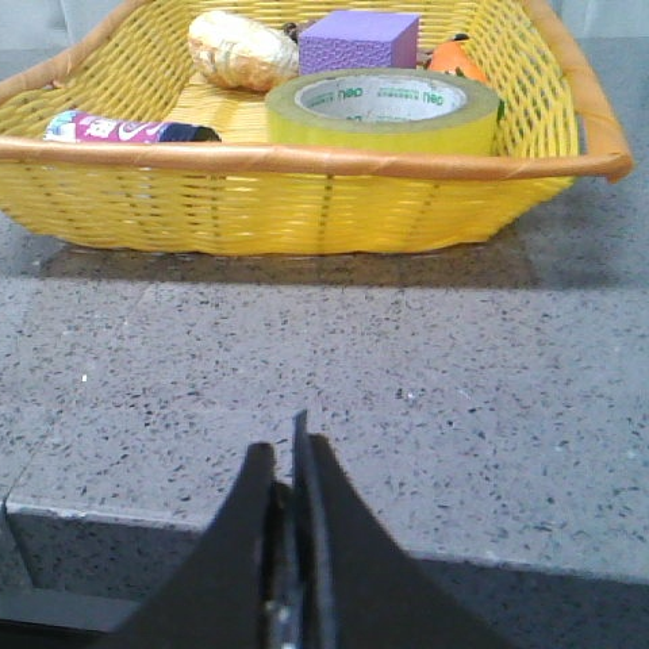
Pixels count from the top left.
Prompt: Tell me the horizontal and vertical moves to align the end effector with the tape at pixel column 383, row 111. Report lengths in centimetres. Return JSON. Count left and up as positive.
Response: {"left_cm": -5.3, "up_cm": 4.4}

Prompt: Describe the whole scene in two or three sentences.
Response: A yellow woven basket with an orange-brown rim sits on a speckled grey stone-like surface. Inside it are a roll of tape, a purple block, a small cylindrical item with a colourful wrapper and a few other objects. Dark gripper fingers reach in from the bottom of the view.

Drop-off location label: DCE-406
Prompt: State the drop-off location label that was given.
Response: The drop-off location label is DCE-406.

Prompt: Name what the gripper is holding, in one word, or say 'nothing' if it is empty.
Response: Nothing

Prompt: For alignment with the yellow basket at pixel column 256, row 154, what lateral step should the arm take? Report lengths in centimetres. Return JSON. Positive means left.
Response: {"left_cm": 1.2}

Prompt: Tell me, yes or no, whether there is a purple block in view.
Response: Yes, there is a purple block in view.

